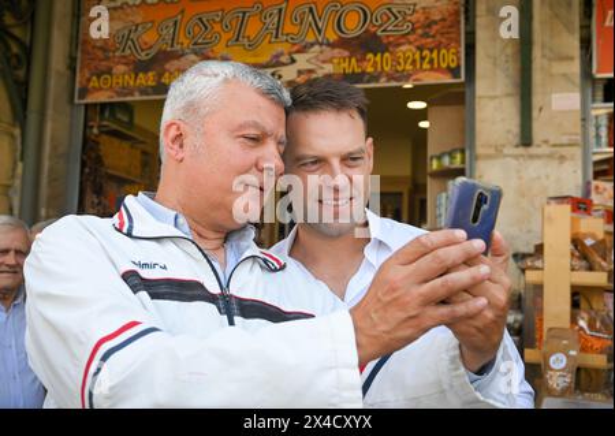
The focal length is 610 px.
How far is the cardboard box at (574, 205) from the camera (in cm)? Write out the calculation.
Opposite edges: (547, 199), (592, 208)
Real size ≈ 22.1 cm
Size in the image = sqrt((592 - 547)^2 + (208 - 199)^2) = 46 px
Distance = focal length * real size / size in the image = 610 * 22.1 / 46 = 293.1 cm
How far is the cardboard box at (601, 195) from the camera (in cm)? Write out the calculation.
Opposite edges: (601, 180), (601, 205)
Real size ≈ 12.9 cm
Size in the image = 205 - 180 = 25 px
Distance = focal length * real size / size in the image = 610 * 12.9 / 25 = 314.8 cm
